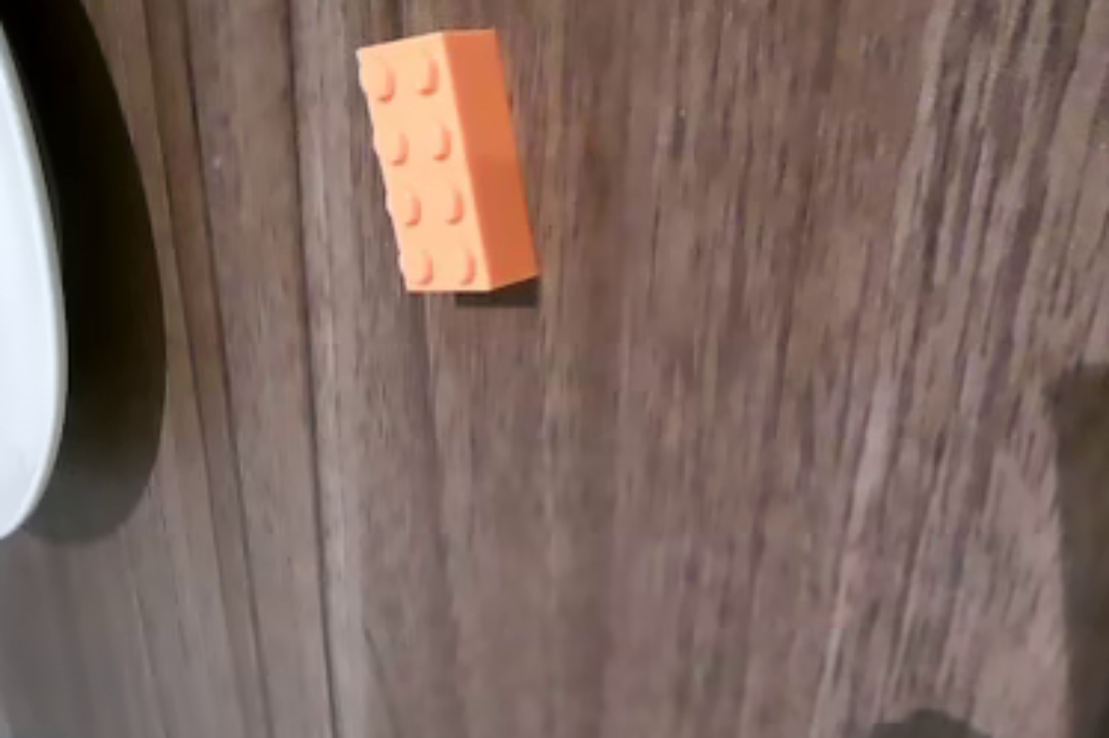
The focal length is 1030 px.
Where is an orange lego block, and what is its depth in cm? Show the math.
Location: (434, 87)
Edge pixels: (423, 35), (474, 288)
Span in the image = √((474 - 423)² + (288 - 35)²) = 258 px
Physical span ≈ 3.2 cm
Depth = focal length · physical span / span in the image = 1030 · 3.2 / 258 = 12.8 cm
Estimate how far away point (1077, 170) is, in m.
0.098
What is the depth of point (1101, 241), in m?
0.099
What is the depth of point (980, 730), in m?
0.123
